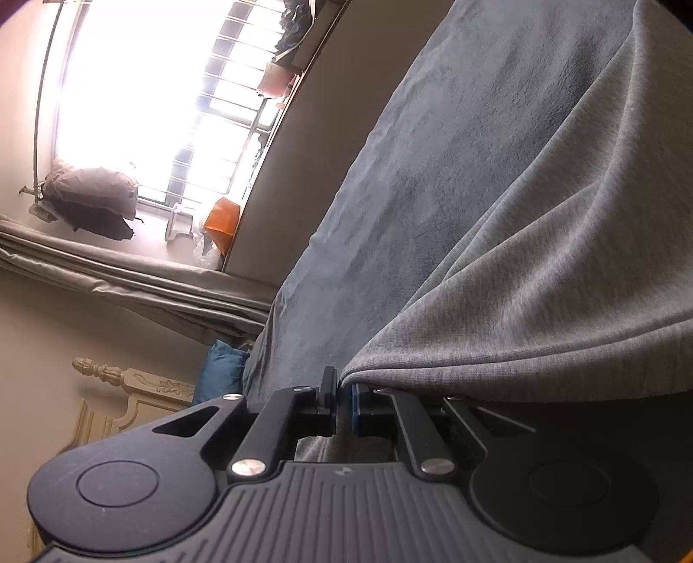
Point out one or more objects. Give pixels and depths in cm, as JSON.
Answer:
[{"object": "bed", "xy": [425, 182], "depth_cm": 35.2}]

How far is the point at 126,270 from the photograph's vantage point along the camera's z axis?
1.349 m

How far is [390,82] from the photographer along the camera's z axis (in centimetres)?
98.3

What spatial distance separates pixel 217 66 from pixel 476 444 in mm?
2006

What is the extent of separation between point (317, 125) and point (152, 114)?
1264mm

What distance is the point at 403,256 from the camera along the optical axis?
35.5 cm

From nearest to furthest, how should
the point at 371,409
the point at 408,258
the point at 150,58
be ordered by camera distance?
the point at 371,409 → the point at 408,258 → the point at 150,58

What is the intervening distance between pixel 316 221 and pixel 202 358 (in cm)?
91.8

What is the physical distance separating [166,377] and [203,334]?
0.299 metres

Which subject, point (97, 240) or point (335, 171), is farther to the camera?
point (97, 240)

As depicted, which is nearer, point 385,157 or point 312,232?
point 385,157

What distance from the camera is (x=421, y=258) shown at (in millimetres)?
325

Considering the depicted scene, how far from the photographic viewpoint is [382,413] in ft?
0.314

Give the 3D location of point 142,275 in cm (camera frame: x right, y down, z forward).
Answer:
(-101.4, -11.4, 137.5)

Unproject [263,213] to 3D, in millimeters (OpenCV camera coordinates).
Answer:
(-374, -381, 1393)

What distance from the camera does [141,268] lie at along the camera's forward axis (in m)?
1.393

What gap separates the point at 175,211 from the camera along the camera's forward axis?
78.40 inches

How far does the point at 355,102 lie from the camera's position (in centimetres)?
104.8
